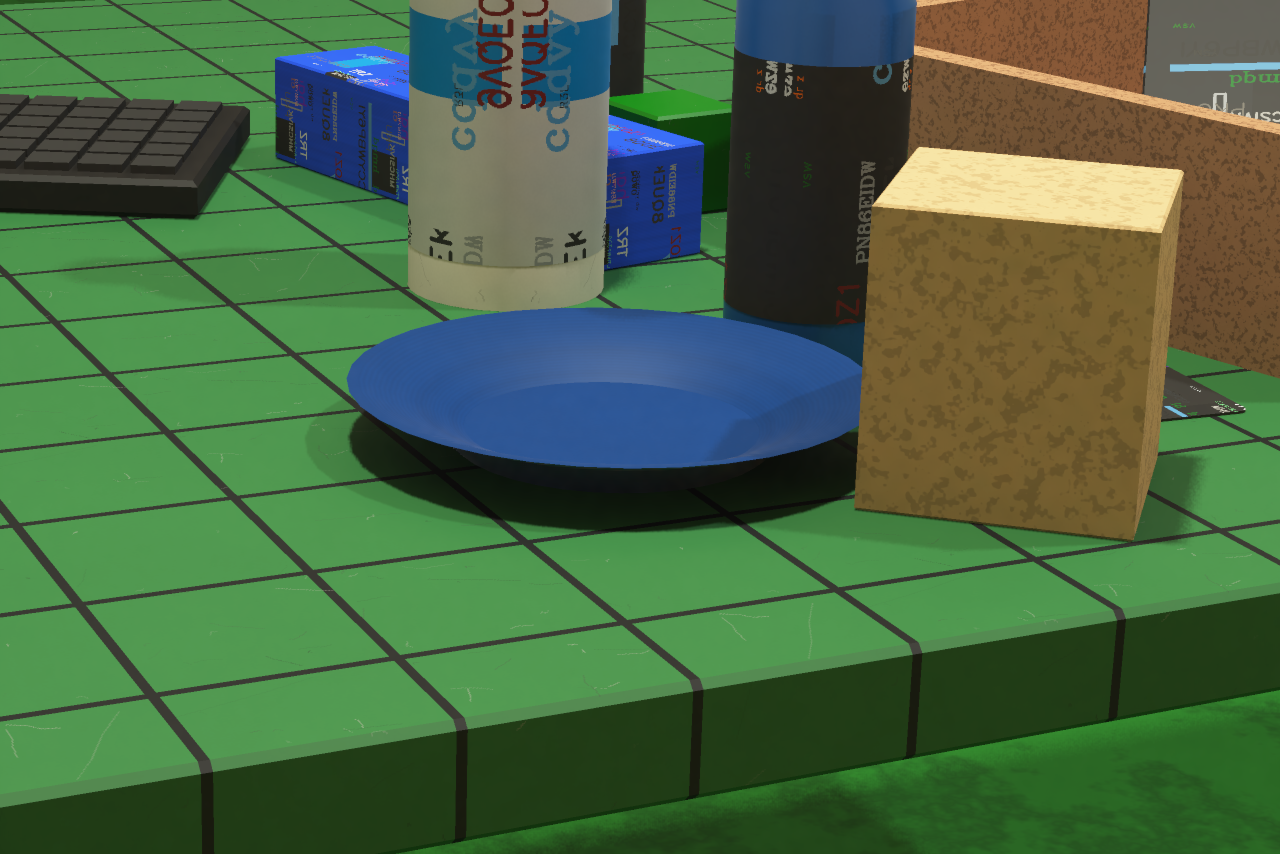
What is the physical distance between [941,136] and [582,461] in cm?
24.8

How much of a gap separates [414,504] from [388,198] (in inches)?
13.05

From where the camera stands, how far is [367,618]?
694 millimetres

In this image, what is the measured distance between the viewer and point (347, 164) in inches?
43.24

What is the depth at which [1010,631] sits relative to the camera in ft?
2.30

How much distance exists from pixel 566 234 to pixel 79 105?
28.1 centimetres

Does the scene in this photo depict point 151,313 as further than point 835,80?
Yes

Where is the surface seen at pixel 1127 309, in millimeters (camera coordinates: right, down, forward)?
(123, -30, 742)

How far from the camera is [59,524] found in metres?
0.75

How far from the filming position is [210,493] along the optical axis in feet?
2.54

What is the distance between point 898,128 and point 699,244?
0.15m

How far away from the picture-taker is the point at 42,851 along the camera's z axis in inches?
23.76

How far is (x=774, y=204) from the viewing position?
34.69 inches

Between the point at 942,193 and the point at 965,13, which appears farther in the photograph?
the point at 965,13

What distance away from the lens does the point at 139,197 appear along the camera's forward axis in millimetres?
1041

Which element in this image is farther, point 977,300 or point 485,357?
point 485,357

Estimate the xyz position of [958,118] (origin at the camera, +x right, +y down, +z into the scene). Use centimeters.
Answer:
(10.6, -10.3, 97.8)
